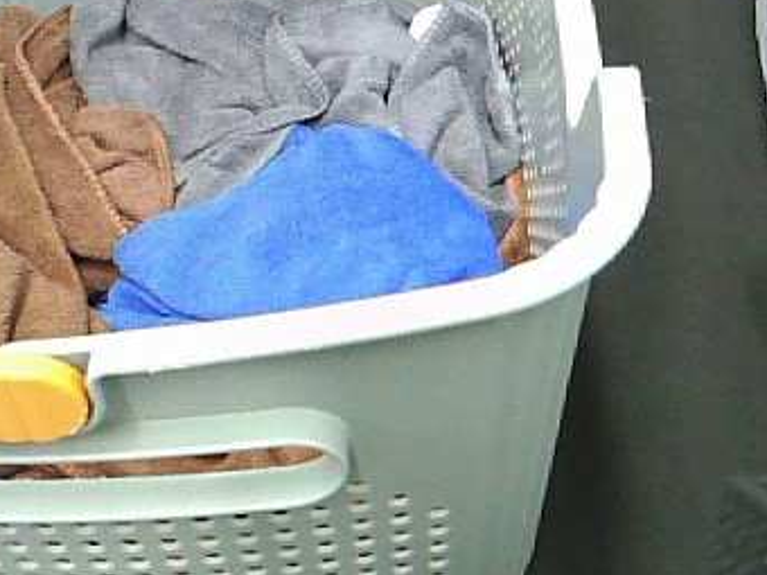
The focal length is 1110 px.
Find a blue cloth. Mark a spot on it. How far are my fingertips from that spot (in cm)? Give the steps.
Where the fingertips would meet: pixel (335, 572), depth ≈ 12.1 cm
Blue cloth: pixel (307, 219), depth ≈ 41.3 cm
Ahead = object depth − fingertip depth = 41.3 − 12.1 = 29.2 cm
Right of the fingertips ≈ -1.1 cm
Down from the fingertips ≈ -5.4 cm
Straight-line distance = √(ahead² + right² + down²) = √(29.2² + (-1.1)² + (-5.4)²) = 29.7 cm
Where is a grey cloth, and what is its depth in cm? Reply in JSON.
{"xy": [276, 59], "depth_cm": 48.2}
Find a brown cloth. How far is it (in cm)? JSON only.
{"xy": [5, 204], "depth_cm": 42.3}
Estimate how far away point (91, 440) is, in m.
0.240
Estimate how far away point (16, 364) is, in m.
0.218
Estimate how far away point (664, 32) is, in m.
0.574
